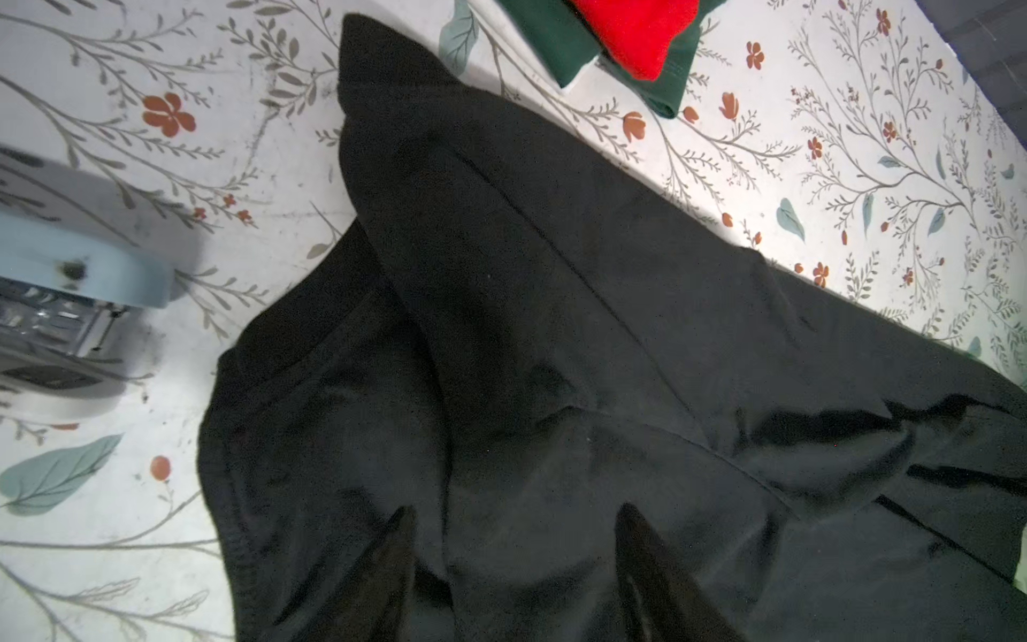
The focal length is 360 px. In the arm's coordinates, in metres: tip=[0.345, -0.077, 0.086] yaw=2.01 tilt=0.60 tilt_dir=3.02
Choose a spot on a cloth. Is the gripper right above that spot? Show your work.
Cloth: pixel (554, 299)
Going straight down, the gripper lands at: (461, 457)
Offset right in the picture ≈ 0.041 m
Offset up in the picture ≈ 0.062 m
Picture right, in the arm's axes = (cos(yaw), sin(yaw)) = (cos(2.01), sin(2.01)) = (-0.425, 0.905)
Picture up, in the arm's axes = (-sin(yaw), cos(yaw)) = (-0.905, -0.425)
Move = offset right * picture right + offset up * picture up = 0.041 * (-0.425, 0.905) + 0.062 * (-0.905, -0.425) = (-0.074, 0.011) m
Target = tip + move = (0.345, -0.077) + (-0.074, 0.011) = (0.271, -0.066) m
Length of the move = sqrt((-0.074)^2 + 0.011^2) = 0.075 m
Lined up (within 0.02 m)? 0.075 >= 0.02, so no
